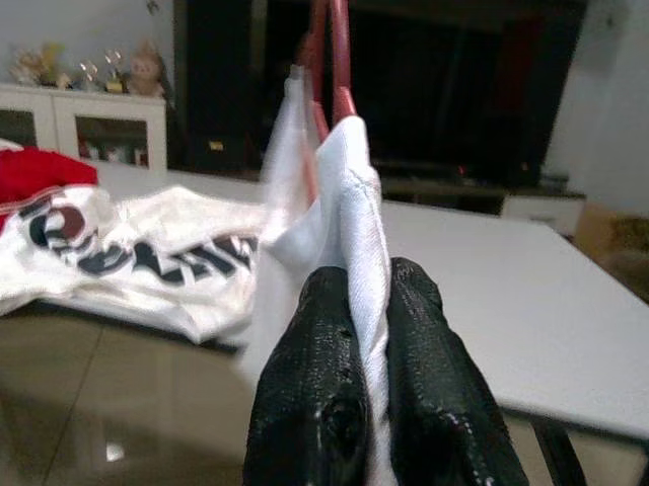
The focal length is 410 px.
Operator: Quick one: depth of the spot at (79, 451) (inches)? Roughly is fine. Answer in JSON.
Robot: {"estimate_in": 39}
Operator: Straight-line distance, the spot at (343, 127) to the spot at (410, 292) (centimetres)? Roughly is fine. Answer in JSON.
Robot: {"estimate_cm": 4}
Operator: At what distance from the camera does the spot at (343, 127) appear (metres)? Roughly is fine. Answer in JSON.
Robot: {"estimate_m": 0.09}
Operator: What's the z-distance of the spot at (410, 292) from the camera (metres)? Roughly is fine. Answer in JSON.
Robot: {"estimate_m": 0.07}
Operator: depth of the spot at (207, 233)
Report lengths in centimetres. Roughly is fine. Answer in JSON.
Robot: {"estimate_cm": 55}
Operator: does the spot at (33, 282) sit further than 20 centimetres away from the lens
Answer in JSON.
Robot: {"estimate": true}
